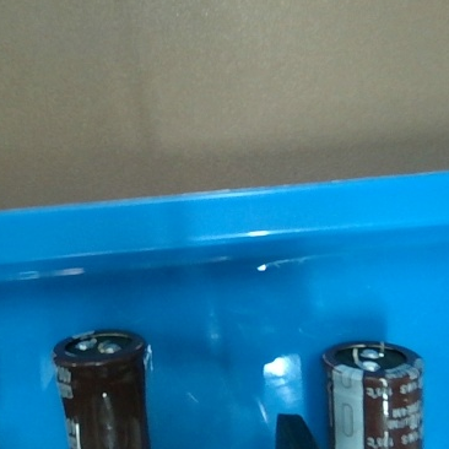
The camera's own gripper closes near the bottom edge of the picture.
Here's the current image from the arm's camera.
I need to point straight at the dark brown cylindrical capacitor at (101, 364). How much left/right, how much up/down? Report lengths in metres. Answer: left: 0.01 m, up: 0.03 m
what depth is the dark brown cylindrical capacitor at (101, 364) at
Report lengths in metres. Answer: 0.14 m
